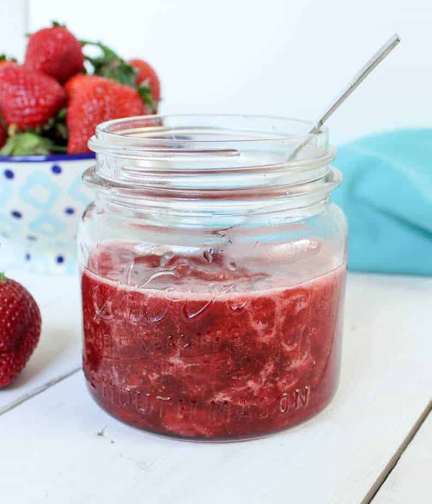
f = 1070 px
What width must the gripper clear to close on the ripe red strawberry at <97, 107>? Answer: 36 mm.
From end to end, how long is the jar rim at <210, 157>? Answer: 83 mm.
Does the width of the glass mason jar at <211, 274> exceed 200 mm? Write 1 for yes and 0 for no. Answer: 0
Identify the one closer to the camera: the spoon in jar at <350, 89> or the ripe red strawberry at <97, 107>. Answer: The spoon in jar.
